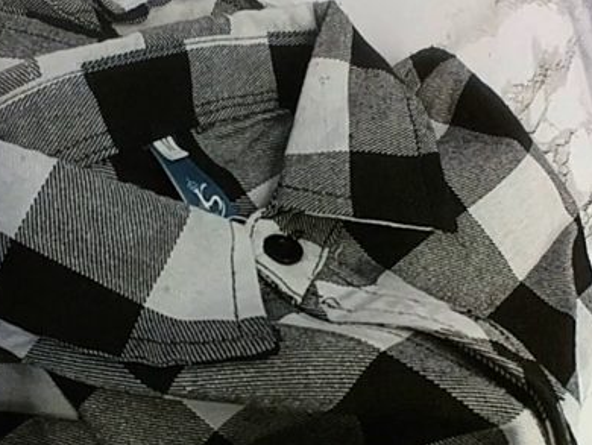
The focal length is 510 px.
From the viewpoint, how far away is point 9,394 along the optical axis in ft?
0.442

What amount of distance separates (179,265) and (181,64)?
0.069 metres

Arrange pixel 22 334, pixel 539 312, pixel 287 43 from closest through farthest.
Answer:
pixel 22 334
pixel 539 312
pixel 287 43

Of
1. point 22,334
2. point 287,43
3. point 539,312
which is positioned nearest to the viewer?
point 22,334

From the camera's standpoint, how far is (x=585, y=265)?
0.196 meters

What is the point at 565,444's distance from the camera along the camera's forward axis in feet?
0.350

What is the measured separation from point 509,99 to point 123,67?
0.225 metres

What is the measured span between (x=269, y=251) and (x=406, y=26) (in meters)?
0.156

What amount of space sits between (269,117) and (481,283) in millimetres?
96

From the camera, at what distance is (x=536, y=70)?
29.7cm

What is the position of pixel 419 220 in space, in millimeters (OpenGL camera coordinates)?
(39, 1, -160)

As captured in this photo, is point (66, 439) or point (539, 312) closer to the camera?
point (66, 439)

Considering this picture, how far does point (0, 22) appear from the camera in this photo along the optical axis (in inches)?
5.43

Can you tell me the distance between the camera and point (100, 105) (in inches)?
5.30

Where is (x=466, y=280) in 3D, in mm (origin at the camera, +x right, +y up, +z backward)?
(60, -20, -171)

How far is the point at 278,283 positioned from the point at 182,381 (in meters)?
0.044

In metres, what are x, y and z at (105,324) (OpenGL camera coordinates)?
(-0.048, -0.026, -0.121)

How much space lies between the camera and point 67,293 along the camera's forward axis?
11.8 centimetres

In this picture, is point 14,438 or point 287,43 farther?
point 287,43

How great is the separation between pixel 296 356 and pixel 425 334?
3.0 centimetres

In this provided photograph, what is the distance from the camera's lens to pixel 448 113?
0.199 meters

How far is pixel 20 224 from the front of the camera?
0.367ft
